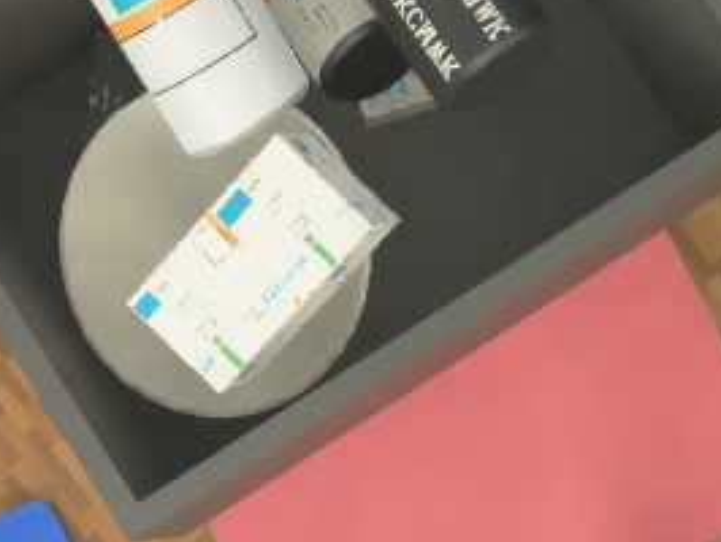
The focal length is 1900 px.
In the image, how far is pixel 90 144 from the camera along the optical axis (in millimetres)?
1065

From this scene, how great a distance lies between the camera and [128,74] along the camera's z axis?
43.76 inches

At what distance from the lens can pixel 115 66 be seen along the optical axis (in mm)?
1112

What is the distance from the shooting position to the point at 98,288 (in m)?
1.090

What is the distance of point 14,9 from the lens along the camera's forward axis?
1.049m

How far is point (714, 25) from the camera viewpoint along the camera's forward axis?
3.187 feet

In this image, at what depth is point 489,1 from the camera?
0.974 meters

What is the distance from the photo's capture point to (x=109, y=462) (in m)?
0.940

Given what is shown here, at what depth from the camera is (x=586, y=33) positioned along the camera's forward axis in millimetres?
1181
